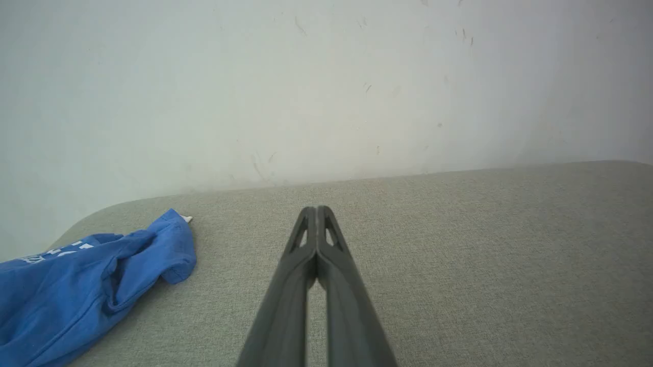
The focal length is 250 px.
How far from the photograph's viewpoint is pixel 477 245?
0.887 feet

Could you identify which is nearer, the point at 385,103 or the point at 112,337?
the point at 112,337

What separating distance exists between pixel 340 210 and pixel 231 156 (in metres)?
0.301

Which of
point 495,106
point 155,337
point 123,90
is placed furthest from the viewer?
point 495,106

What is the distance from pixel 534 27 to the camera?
421 mm

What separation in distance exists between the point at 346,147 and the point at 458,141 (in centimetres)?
25.2

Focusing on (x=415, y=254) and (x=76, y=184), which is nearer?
(x=415, y=254)

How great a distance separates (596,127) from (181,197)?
0.913 metres

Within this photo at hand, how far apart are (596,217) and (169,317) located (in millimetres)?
493

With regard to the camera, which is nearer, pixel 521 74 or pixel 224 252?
pixel 224 252

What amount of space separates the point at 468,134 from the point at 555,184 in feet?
0.714

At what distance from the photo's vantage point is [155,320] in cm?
23.3

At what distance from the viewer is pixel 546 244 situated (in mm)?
262

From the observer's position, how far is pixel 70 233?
38.1cm

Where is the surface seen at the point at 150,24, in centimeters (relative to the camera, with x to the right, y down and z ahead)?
(-27.5, -24.0, 38.2)

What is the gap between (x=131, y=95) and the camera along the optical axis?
443 millimetres

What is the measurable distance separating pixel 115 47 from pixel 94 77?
0.073m

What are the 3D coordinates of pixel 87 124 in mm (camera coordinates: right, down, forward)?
(-459, -101, 467)

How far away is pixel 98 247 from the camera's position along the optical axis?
23.6 cm

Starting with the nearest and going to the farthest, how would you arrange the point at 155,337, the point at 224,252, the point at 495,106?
the point at 155,337 → the point at 224,252 → the point at 495,106

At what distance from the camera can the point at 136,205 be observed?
424 mm

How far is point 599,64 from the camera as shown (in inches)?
18.47

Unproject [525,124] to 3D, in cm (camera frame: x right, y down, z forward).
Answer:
(44.3, -11.7, 54.0)
